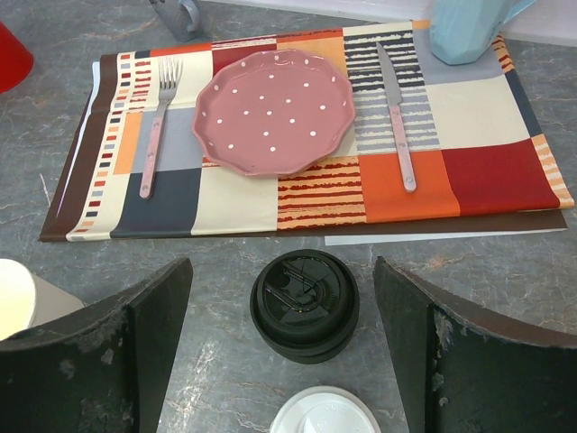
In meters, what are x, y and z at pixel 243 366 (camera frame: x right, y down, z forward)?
(-0.039, 0.136, 0.319)

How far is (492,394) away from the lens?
0.218 feet

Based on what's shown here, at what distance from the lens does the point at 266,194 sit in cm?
39.3

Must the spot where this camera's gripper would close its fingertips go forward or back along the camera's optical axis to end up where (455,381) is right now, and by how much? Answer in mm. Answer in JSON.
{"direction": "back", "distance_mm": 69}

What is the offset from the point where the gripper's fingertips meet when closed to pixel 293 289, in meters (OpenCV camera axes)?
(0.007, 0.037, 0.133)

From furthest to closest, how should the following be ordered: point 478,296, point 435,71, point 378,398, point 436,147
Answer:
1. point 435,71
2. point 436,147
3. point 478,296
4. point 378,398

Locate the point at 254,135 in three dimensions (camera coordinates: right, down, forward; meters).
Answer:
(-0.039, -0.098, 0.422)

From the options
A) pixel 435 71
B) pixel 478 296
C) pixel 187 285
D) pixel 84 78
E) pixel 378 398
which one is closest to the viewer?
pixel 187 285

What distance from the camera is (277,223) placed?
1.225ft

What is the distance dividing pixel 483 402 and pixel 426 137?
0.37 m

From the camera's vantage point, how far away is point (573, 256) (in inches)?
12.77

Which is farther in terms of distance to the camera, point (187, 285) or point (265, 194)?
point (265, 194)

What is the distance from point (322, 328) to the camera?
25.9cm

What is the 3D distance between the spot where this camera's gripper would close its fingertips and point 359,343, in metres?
0.20

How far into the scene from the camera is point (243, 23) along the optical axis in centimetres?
53.7

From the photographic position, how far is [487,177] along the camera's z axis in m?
0.36

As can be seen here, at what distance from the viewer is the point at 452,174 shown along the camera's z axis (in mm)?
374

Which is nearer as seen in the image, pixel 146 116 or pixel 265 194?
pixel 265 194

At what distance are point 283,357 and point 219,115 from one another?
0.971 ft

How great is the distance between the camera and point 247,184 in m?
0.40

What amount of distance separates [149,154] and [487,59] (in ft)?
1.43

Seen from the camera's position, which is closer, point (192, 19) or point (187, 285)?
point (187, 285)

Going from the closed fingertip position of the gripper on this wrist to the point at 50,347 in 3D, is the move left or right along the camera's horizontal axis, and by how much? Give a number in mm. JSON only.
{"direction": "left", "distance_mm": 41}

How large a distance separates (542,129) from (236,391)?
0.42m

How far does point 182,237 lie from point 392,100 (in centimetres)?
29.6

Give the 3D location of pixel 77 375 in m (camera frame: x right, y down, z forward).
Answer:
(-0.041, 0.031, 0.069)

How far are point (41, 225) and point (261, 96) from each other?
0.31 m
